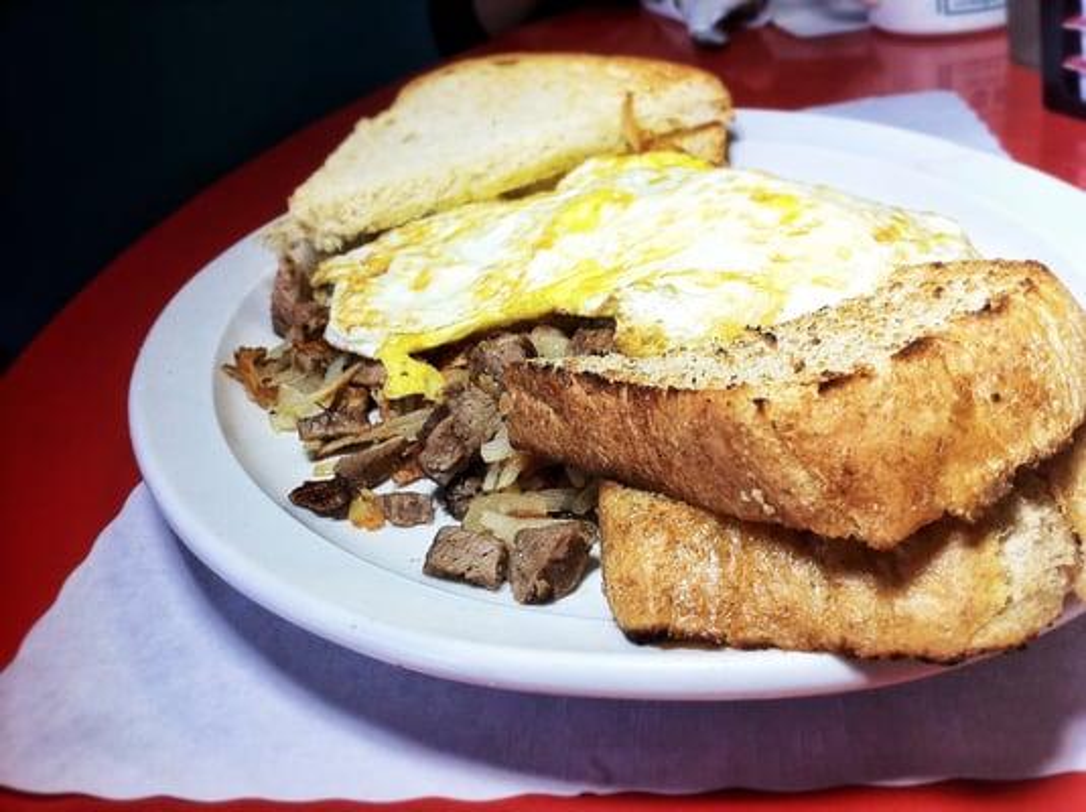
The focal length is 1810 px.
Measure the fried egg at (620,262) for me, longest side. Use millimeters.
Answer: about 167 millimeters
